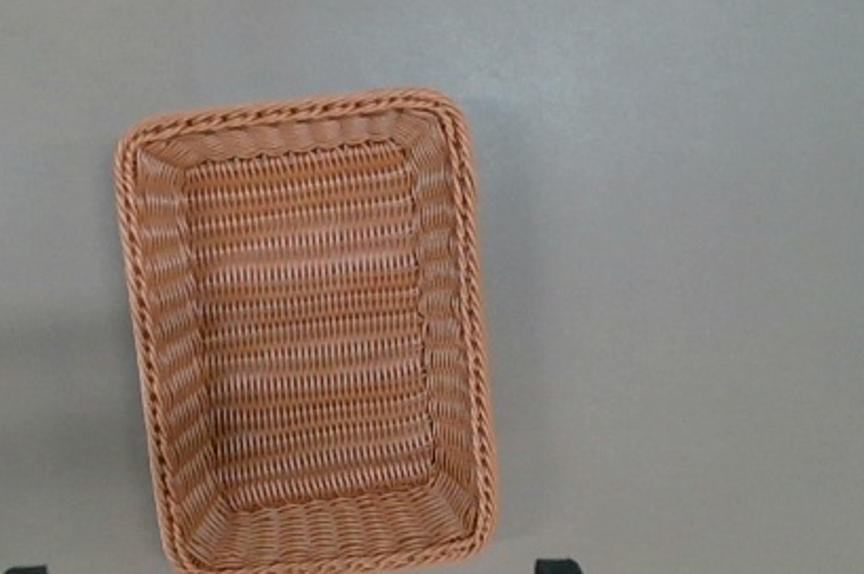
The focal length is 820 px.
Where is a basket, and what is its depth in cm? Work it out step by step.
Pixel: (298, 233)
Edge pixels: (286, 103), (337, 573)
Size in pixels = √((337 - 286)² + (573 - 103)²) = 473 px
Real size ≈ 33.9 cm
Distance from the camera = focal length × real size / size in pixels = 820 × 33.9 / 473 = 58.8 cm
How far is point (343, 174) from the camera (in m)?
0.61
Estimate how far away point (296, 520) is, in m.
0.64
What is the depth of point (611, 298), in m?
0.62
